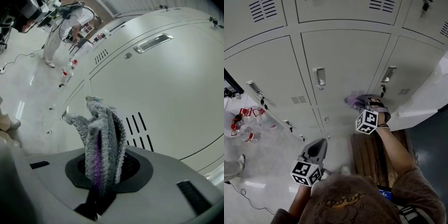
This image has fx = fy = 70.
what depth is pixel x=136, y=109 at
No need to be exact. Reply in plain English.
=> It's 102 mm away.
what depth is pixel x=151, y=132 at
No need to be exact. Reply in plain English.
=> It's 83 mm away.
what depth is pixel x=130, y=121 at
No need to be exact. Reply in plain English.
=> It's 103 mm away.
